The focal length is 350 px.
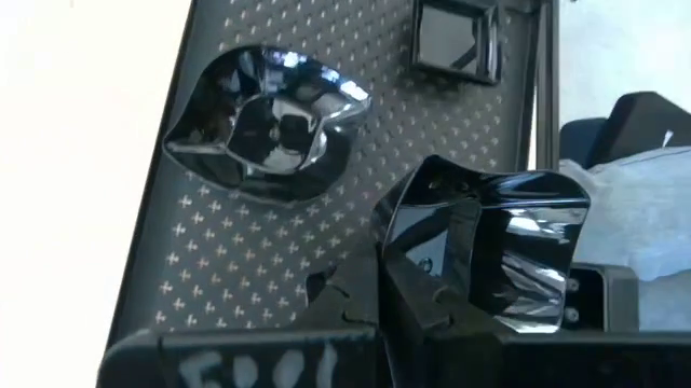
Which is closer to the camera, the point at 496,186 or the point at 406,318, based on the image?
the point at 406,318

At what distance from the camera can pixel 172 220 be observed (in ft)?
0.623

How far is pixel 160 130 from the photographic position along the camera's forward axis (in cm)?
19.3

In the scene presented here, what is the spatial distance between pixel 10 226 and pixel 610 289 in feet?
1.048

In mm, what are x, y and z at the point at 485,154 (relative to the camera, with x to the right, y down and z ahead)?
(95, -30, 241)

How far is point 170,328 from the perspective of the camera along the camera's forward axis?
7.26 inches

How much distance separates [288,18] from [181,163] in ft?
0.367

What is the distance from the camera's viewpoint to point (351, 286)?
0.076 metres

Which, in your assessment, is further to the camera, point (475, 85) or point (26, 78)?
point (475, 85)

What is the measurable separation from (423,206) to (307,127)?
99mm

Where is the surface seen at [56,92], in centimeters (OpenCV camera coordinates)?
(-15.5, -5.6, 18.3)

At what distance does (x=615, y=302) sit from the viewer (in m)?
0.194

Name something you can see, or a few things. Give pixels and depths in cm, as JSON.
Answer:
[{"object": "glossy black angular mini plate", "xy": [507, 243], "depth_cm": 14.0}]

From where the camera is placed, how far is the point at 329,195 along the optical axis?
8.35 inches

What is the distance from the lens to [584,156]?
2.186 feet

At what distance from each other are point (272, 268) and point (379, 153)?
0.096 meters

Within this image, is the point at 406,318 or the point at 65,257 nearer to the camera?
the point at 406,318

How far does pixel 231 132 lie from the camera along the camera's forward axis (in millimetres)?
192
